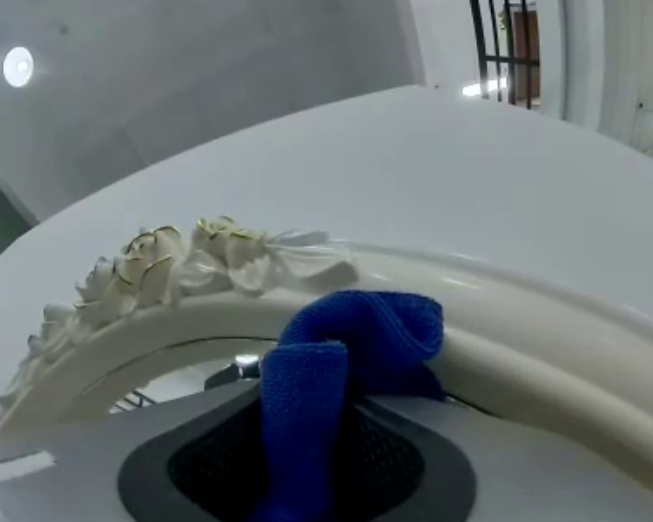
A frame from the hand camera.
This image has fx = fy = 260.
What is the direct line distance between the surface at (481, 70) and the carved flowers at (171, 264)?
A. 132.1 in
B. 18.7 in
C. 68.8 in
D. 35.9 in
A
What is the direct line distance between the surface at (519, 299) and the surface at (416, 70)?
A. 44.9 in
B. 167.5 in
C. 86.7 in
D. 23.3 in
B
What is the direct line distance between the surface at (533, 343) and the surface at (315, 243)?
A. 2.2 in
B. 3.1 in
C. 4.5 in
C
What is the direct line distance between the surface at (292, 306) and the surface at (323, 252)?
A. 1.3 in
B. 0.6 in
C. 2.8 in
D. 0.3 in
A
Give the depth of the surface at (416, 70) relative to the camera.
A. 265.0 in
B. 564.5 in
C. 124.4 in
C
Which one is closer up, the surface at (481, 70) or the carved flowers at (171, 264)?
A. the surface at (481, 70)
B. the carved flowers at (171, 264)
B
